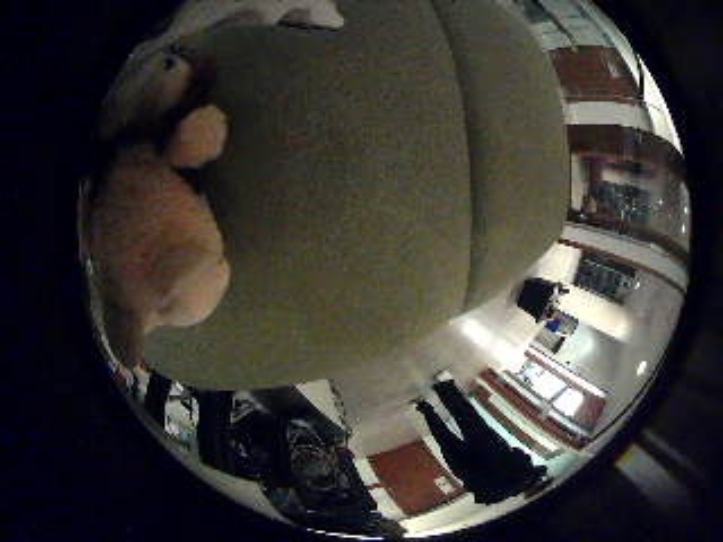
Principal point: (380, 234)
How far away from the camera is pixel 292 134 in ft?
0.292

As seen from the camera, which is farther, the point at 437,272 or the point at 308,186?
the point at 437,272

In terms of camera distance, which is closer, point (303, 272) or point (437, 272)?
point (303, 272)

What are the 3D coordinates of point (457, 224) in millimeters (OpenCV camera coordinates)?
(72, -4, 158)

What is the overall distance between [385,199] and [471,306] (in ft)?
0.647

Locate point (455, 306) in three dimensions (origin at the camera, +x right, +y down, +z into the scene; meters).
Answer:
(0.089, 0.096, 0.190)

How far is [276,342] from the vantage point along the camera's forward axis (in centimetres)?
11.0

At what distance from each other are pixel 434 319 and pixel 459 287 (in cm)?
4.7

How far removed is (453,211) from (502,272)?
0.163 metres

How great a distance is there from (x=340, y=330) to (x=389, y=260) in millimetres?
76

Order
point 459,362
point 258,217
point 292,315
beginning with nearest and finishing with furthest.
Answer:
point 258,217
point 292,315
point 459,362

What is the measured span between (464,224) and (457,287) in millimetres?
76

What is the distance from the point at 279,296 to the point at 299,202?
0.070 metres

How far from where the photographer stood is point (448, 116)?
0.424 ft

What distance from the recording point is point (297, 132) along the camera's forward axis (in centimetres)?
9.0

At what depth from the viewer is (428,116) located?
122 mm

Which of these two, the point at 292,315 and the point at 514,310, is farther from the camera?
the point at 514,310

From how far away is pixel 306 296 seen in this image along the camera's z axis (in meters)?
0.113

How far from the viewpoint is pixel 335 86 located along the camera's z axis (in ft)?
0.299

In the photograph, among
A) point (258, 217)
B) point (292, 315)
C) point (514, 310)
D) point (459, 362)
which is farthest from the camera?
point (514, 310)

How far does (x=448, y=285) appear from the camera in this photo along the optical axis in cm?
17.3

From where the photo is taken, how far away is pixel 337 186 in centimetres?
10.7

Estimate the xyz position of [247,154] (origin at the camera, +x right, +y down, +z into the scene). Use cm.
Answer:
(-8.3, -4.5, 8.0)
